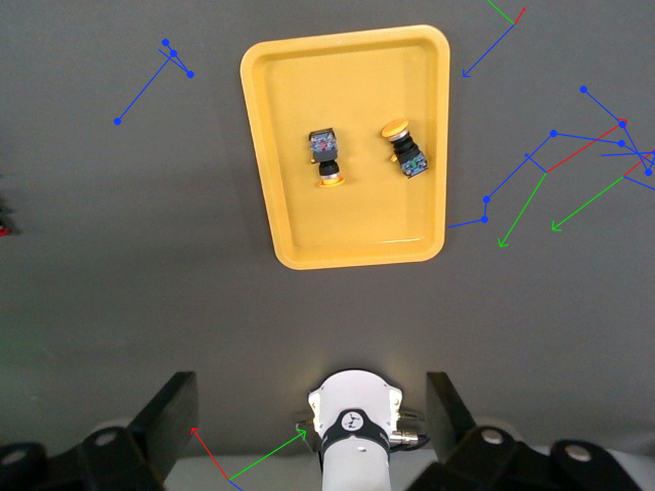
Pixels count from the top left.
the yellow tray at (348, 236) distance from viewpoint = 64.3 centimeters
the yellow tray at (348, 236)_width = 26.7 centimeters
